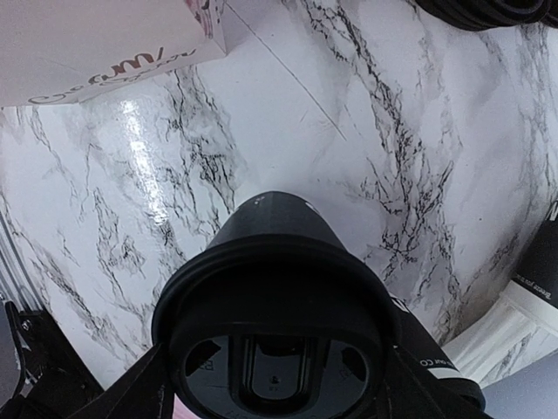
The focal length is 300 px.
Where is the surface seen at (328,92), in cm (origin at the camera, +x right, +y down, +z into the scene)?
(3.4, -6.9, 17.0)

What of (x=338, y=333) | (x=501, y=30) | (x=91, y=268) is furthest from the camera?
(x=91, y=268)

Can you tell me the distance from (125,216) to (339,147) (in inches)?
6.02

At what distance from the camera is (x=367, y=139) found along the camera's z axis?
0.179 m

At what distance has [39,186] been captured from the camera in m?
0.190

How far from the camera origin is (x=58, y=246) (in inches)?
8.15

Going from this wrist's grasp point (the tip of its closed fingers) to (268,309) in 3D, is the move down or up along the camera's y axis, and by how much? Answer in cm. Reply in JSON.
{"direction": "up", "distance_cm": 2.6}

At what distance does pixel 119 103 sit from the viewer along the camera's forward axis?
172 mm

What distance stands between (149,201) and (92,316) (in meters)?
0.136

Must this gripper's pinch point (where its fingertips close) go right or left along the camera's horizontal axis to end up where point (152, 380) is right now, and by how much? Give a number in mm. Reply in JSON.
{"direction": "left", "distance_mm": 36}

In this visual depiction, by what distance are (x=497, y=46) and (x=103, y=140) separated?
288mm

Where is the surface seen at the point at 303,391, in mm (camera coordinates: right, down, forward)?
(10, 58, 83)

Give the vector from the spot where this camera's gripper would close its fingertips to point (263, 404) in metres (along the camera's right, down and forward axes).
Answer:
(-0.004, 0.012, -0.010)

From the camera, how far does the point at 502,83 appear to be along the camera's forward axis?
0.530 ft

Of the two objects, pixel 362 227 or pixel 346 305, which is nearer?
pixel 346 305

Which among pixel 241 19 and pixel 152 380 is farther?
pixel 241 19

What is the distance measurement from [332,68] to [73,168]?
0.626ft

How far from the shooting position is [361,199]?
0.191 meters

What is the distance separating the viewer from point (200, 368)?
0.081 m

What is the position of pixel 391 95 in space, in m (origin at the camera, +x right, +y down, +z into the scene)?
(0.075, -0.070, 0.170)

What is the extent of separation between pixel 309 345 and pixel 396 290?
0.532 feet

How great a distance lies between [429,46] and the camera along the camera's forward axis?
158 millimetres

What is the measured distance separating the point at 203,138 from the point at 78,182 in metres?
0.102

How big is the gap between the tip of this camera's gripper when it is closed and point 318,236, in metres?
0.047

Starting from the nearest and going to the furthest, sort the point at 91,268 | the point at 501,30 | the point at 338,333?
the point at 338,333, the point at 501,30, the point at 91,268

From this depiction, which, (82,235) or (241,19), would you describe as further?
(82,235)

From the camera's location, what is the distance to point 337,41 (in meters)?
0.160
